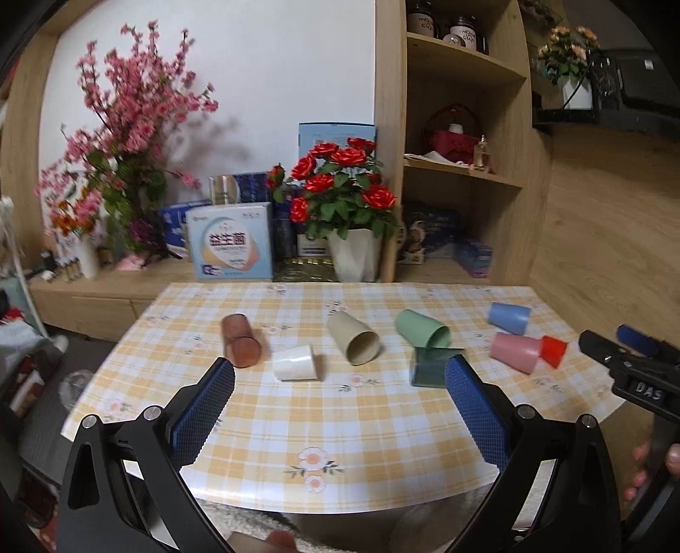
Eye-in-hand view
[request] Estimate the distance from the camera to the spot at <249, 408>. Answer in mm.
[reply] 362 mm.
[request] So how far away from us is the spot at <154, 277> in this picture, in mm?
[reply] 826 mm.
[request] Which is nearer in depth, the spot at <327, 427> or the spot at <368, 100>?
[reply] The spot at <327, 427>.
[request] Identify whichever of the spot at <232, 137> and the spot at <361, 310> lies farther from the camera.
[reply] The spot at <232, 137>.
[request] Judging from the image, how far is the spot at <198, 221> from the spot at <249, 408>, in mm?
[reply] 616 mm.
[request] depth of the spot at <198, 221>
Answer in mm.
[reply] 730 mm.
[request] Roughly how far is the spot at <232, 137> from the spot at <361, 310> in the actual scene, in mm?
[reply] 842 mm.
